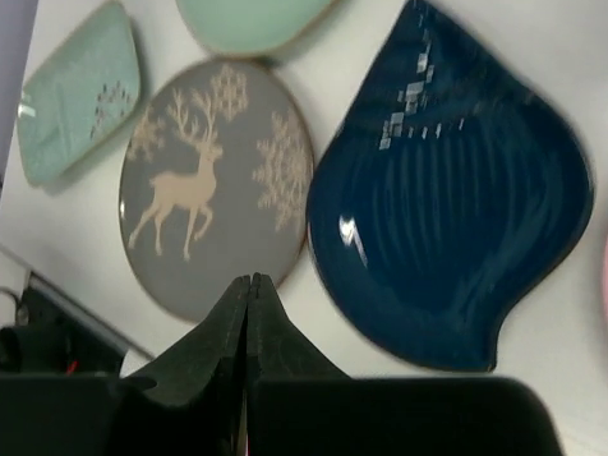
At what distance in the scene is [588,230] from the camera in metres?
0.273

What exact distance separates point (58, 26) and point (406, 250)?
1.652 feet

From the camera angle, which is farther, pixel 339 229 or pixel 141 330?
pixel 141 330

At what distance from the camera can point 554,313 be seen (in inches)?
10.97

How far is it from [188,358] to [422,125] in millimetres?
248

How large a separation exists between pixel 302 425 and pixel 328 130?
33.9 centimetres

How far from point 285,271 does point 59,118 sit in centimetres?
35.8

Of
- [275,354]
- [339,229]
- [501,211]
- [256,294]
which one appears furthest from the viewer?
[339,229]

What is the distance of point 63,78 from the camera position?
54.8 centimetres

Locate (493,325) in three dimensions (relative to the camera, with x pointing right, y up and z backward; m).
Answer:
(0.099, -0.051, -0.271)

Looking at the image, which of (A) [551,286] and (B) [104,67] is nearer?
(A) [551,286]

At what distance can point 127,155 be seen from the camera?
45.9cm

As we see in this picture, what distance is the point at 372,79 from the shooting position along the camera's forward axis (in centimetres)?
31.4

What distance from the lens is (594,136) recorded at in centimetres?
27.3

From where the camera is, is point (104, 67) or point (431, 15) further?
point (104, 67)

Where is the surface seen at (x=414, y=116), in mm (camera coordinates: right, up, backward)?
(65, 66, -303)

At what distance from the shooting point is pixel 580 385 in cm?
27.1

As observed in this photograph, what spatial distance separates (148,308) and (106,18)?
11.65 inches

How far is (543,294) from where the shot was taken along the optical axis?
282mm

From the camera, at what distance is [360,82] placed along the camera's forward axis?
350 millimetres

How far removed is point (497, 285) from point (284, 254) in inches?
5.86

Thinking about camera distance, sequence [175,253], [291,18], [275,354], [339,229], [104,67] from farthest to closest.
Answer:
[104,67]
[175,253]
[291,18]
[339,229]
[275,354]

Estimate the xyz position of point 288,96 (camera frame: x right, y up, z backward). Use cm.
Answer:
(-1.2, 9.6, -36.7)
